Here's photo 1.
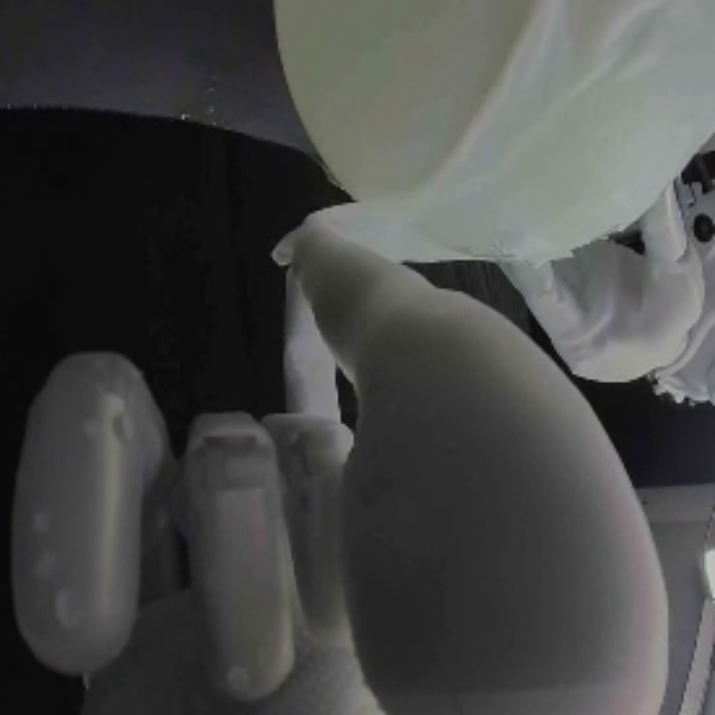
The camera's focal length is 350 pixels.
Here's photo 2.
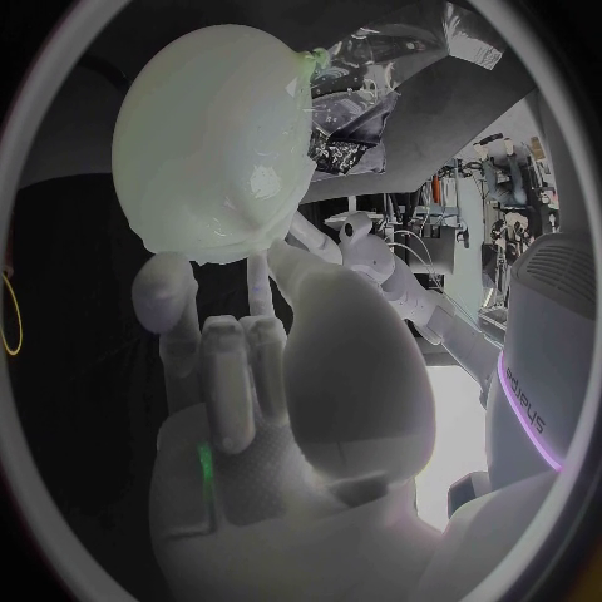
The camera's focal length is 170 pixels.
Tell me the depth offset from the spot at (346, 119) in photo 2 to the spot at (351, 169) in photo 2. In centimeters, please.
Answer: 17.5 centimetres
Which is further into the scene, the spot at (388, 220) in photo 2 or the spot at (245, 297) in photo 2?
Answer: The spot at (388, 220) in photo 2
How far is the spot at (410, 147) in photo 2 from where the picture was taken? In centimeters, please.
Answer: 24.7 centimetres
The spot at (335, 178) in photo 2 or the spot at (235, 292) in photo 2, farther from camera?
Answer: The spot at (235, 292) in photo 2
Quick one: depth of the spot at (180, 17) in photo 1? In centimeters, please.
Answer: 15.5 centimetres
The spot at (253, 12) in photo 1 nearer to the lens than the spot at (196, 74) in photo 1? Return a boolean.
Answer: True
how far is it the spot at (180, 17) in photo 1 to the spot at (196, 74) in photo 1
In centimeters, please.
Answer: 4.7 centimetres
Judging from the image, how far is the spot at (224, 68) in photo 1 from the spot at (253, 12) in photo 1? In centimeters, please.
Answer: 4.7 centimetres
